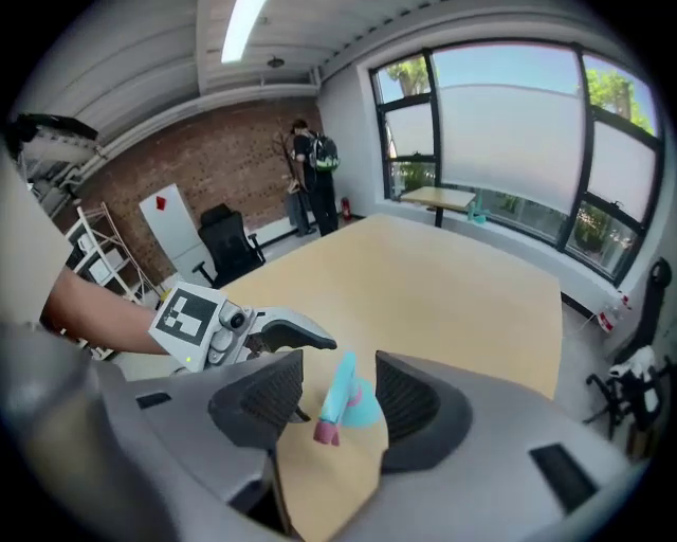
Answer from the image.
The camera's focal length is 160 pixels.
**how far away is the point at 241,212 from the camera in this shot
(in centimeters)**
230.1cm.

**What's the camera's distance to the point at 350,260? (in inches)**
24.3in.

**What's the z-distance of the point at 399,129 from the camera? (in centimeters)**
177.1cm.

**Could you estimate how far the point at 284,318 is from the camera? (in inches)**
7.7in.

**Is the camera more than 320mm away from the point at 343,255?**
Yep.

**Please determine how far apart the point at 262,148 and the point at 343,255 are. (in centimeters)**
267.5cm.

